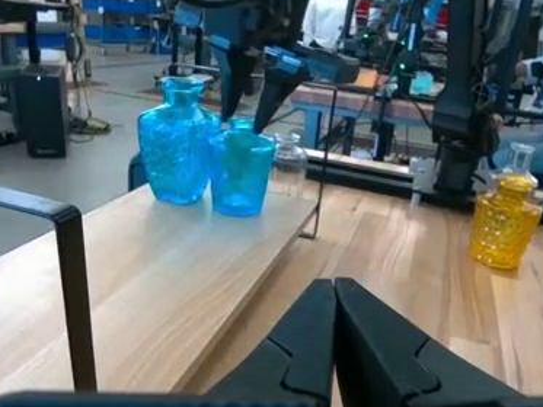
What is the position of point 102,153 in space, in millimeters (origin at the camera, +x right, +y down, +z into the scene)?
(-1257, -373, 3597)

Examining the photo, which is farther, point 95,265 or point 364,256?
point 364,256

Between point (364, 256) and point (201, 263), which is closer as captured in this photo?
point (201, 263)

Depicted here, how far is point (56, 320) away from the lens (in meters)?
0.312

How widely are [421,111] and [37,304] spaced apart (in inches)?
63.04

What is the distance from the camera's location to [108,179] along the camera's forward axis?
3.099 m

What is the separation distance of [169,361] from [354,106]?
63.01 inches

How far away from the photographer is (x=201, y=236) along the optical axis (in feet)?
1.489

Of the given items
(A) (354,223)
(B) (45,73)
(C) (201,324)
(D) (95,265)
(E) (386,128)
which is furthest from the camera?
(B) (45,73)

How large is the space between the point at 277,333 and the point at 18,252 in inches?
14.91

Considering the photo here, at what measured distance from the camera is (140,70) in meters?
5.463

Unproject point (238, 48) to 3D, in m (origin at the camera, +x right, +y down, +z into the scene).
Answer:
(-0.030, -0.140, 0.434)

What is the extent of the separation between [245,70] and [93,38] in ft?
17.851

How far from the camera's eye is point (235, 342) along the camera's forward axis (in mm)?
375

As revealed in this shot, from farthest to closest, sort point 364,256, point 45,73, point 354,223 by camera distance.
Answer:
1. point 45,73
2. point 354,223
3. point 364,256

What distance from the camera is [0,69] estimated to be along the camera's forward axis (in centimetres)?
352.4

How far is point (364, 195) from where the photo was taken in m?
0.735

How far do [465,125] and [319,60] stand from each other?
1.079 feet

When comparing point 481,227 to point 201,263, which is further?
point 481,227

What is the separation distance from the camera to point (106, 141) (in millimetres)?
3884

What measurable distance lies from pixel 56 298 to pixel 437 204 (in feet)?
1.839

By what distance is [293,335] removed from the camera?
0.073 m

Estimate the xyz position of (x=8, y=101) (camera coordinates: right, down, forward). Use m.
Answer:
(-2.094, -0.816, 3.865)
